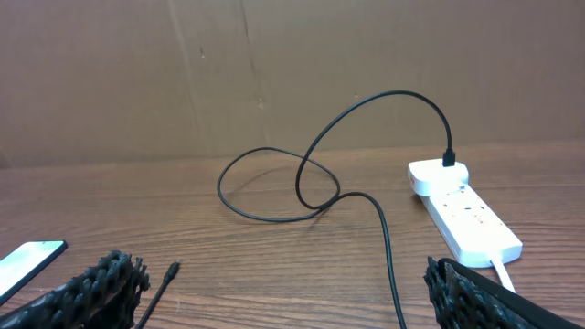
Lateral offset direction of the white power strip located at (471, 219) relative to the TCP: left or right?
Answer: Right.
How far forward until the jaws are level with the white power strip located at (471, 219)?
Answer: Close to 21.4 cm.
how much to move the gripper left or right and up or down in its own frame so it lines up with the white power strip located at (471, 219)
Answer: Go 20.9 cm to the right and 13.1 cm down.
